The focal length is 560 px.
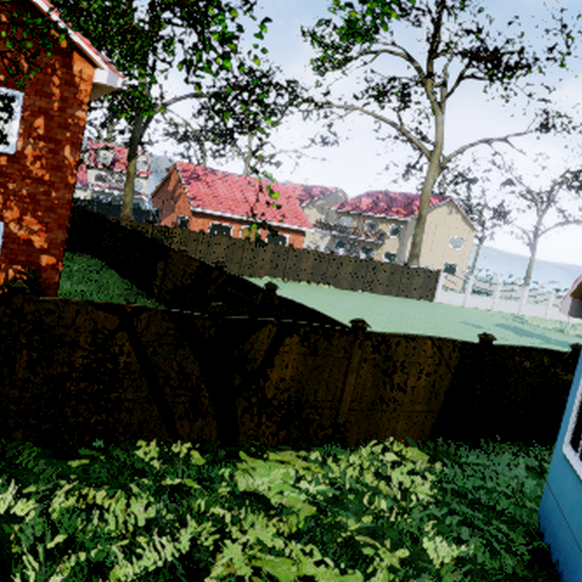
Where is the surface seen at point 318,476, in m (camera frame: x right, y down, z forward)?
(0.38, 3.13, 9.97)

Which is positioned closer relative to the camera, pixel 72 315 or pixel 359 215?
pixel 72 315

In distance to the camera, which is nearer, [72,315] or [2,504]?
[2,504]

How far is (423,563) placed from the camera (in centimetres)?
799

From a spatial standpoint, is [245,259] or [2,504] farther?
[245,259]

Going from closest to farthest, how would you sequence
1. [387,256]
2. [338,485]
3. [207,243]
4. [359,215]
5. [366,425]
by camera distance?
[338,485] → [366,425] → [207,243] → [387,256] → [359,215]

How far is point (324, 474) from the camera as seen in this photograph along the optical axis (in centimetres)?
976

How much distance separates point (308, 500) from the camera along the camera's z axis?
29.4 feet

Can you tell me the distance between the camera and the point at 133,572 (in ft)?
21.0

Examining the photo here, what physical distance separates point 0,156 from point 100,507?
846 cm

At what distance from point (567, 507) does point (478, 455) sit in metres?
4.09

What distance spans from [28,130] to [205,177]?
107ft

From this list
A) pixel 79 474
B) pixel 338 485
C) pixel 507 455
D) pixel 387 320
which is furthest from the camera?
pixel 387 320

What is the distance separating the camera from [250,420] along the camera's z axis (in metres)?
10.3

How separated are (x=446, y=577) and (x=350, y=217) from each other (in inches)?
2542

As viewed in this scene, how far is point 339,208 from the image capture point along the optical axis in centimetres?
7171

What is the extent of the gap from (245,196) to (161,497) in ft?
126

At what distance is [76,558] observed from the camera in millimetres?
5859

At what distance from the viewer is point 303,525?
27.4 ft

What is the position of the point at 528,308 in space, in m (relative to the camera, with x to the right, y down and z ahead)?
(19.04, 1.24, 51.00)

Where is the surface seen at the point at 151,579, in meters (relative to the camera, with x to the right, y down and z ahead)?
(-1.55, 3.10, 6.03)

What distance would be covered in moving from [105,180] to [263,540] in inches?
2763

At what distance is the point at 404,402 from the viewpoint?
12.1 metres
